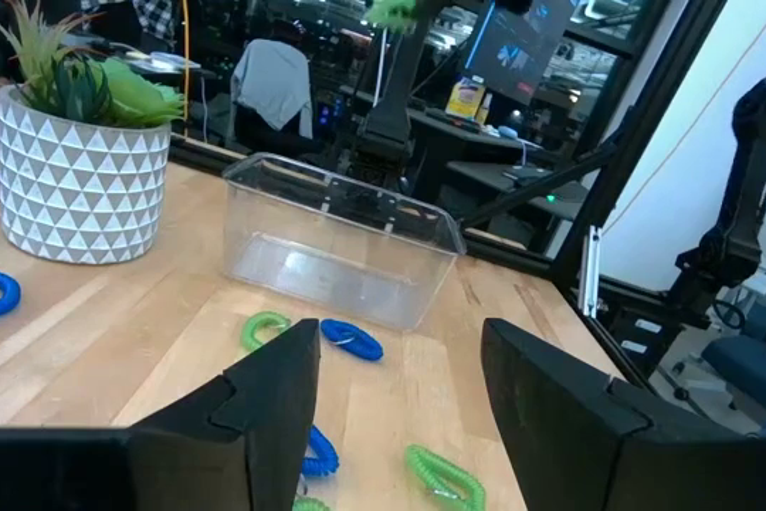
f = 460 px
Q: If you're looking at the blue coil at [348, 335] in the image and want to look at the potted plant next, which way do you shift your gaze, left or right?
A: left
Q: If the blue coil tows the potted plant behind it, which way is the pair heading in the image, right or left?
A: right
